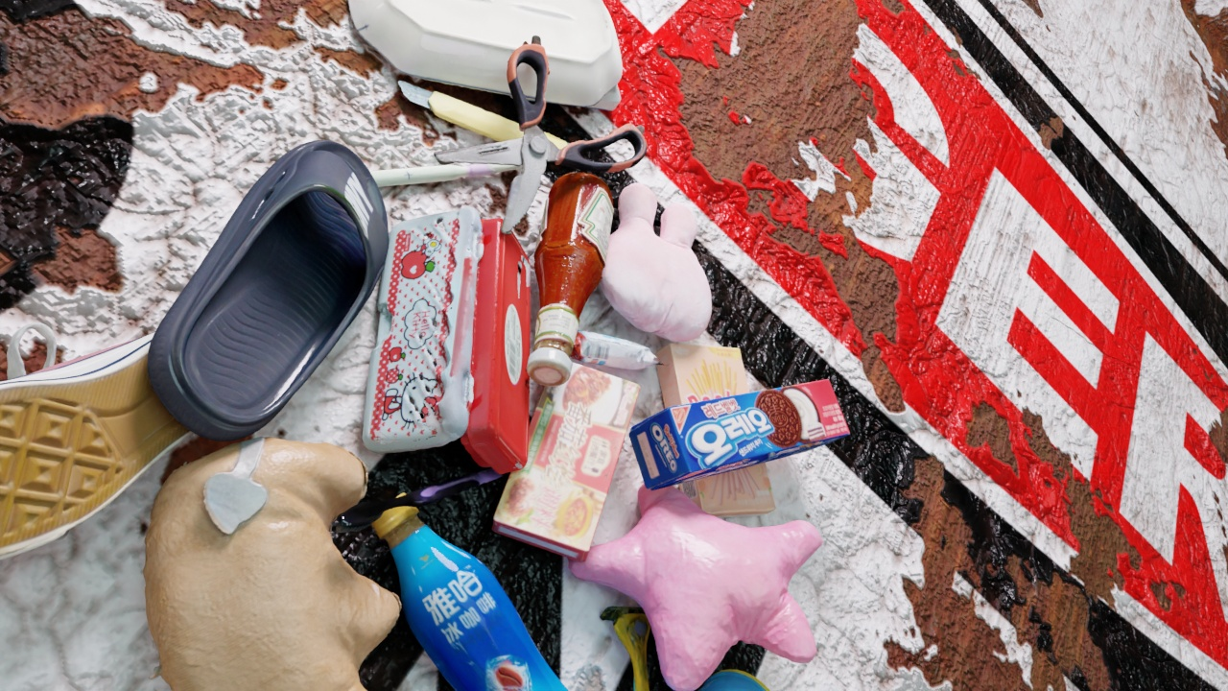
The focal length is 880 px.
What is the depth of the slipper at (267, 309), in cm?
58.7
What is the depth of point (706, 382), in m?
0.779
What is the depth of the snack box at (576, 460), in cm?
68.8
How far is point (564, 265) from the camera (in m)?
0.704
